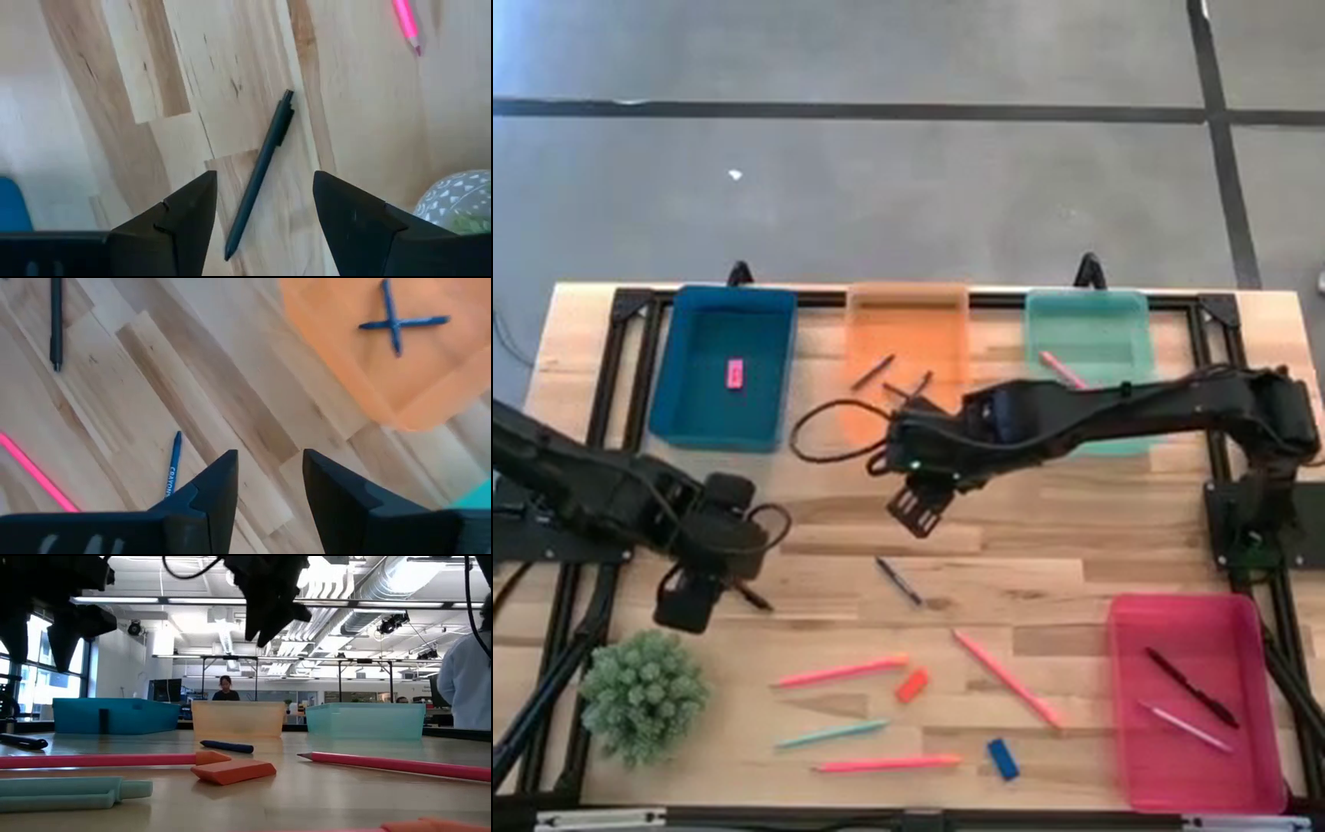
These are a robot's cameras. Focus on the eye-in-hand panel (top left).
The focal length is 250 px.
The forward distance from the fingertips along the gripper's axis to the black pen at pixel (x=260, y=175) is 0.077m.
